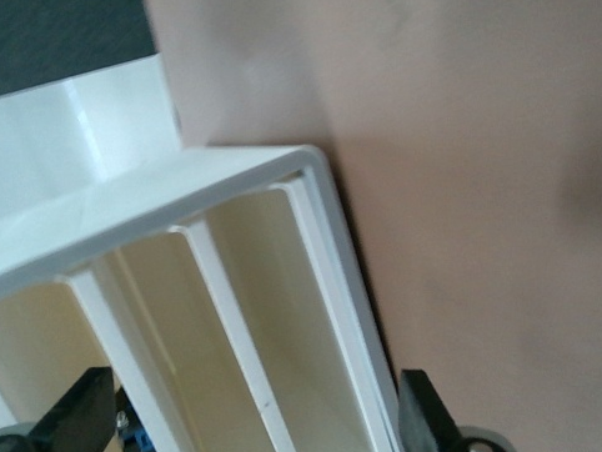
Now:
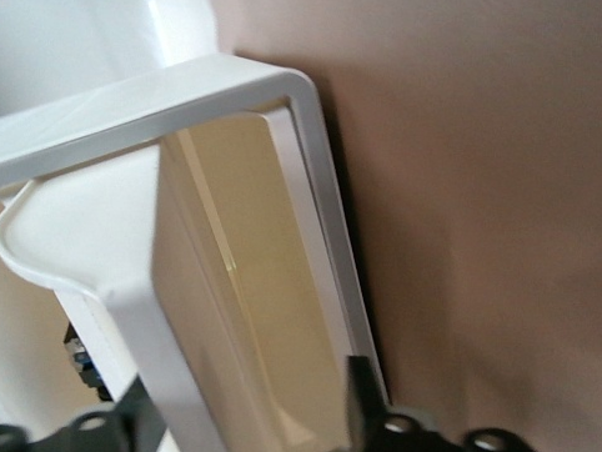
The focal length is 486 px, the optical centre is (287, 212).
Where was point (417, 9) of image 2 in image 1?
[424, 91]
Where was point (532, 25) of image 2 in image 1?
[516, 93]
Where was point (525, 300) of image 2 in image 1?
[535, 274]
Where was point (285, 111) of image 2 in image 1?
[299, 181]
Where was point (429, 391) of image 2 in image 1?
[453, 395]
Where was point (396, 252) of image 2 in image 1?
[411, 279]
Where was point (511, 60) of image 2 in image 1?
[503, 115]
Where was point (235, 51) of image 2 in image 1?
[211, 144]
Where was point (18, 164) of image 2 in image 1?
[89, 242]
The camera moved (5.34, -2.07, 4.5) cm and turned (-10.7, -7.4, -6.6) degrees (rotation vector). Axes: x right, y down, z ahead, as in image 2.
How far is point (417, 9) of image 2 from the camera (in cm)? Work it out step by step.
In image 1: (424, 91)
Lens distortion: small
With the camera's turn undone = (424, 91) rotated by (10.7, 7.4, 6.6) degrees = (527, 3)
Disparity in x = 527 - 417 = 110 px
Pixels from centre = 527 - 287 = 240 px
Depth = (focal length * move right - pixels from centre * move ahead) / disparity = (486 * 5.34 - 240 * 4.5) / 110 = (2595.24 - 1080) / 110 = 1515.24 / 110 = 13.8 cm
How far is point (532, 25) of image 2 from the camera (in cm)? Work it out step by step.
In image 1: (516, 93)
Lens distortion: small
With the camera's turn undone = (516, 93) rotated by (10.7, 7.4, 6.6) degrees = (637, 13)
Disparity in x = 637 - 532 = 105 px
Pixels from centre = 637 - 287 = 350 px
Depth = (focal length * move right - pixels from centre * move ahead) / disparity = (486 * 5.34 - 350 * 4.5) / 105 = (2595.24 - 1575) / 105 = 1020.24 / 105 = 9.7 cm
